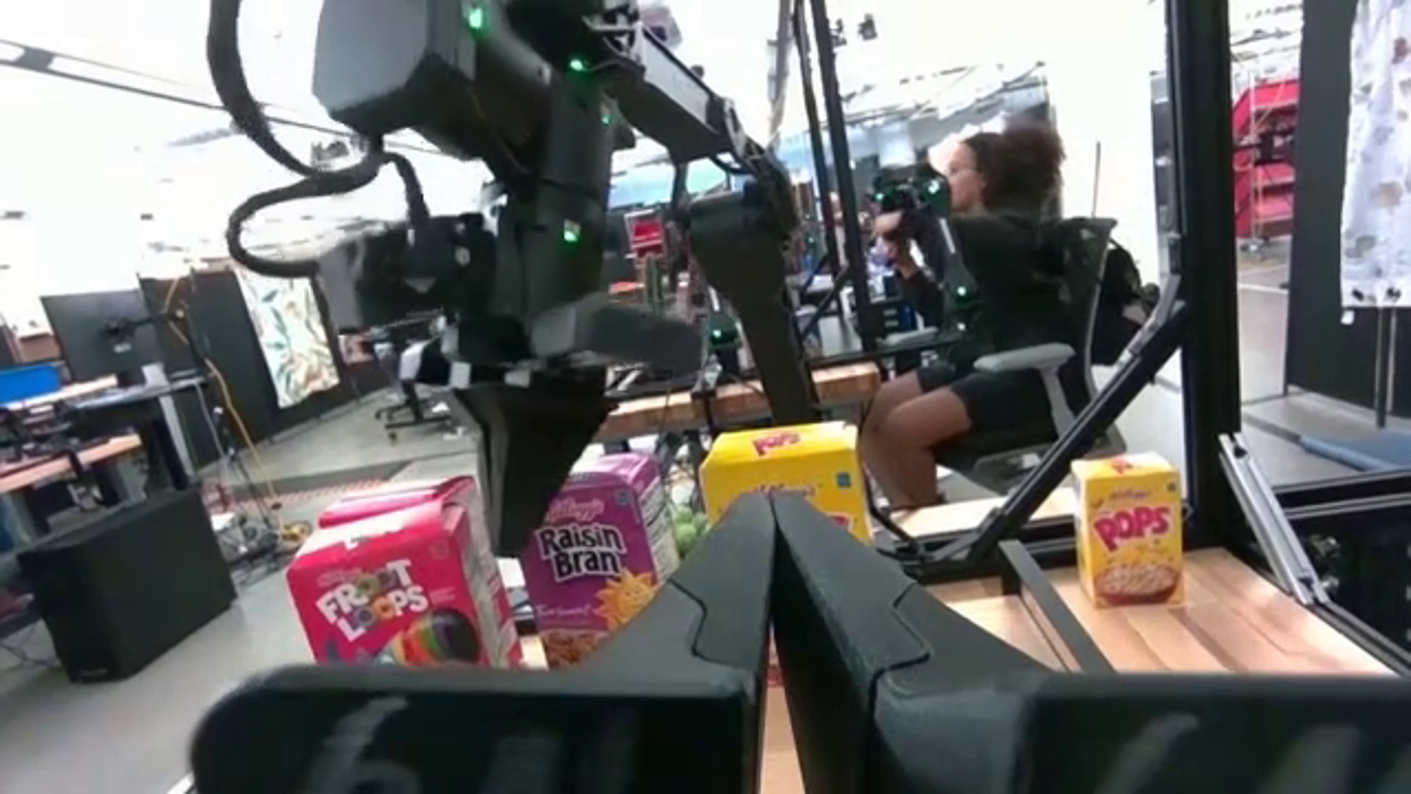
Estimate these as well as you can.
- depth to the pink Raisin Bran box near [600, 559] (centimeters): 35.5
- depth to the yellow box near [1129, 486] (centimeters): 58.4
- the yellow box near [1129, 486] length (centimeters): 12.8
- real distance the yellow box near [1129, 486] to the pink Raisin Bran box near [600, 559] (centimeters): 46.1
